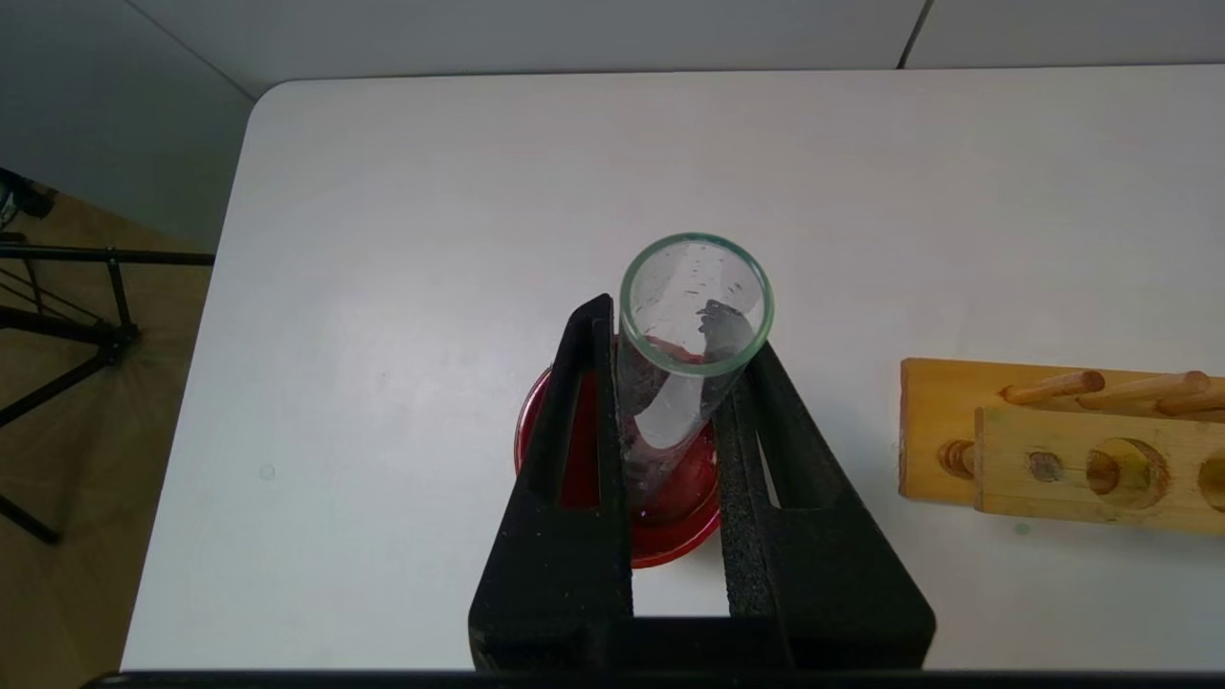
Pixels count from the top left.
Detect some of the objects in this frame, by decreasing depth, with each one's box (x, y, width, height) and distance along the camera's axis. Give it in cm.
black metal stand: [0, 243, 214, 302], 125.1 cm
wooden test tube rack: [899, 359, 326, 174], 19.9 cm

